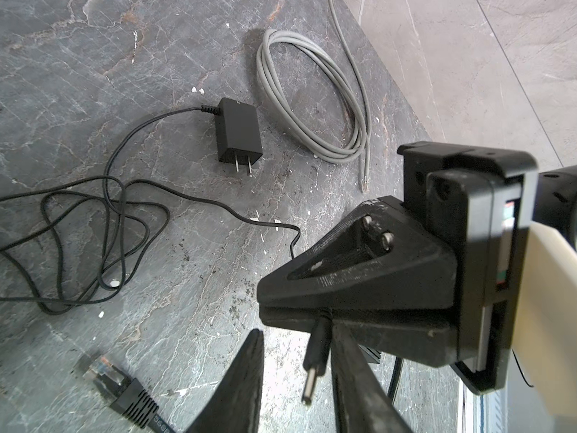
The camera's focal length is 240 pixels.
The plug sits 0.5 in from the gripper's fingertips.
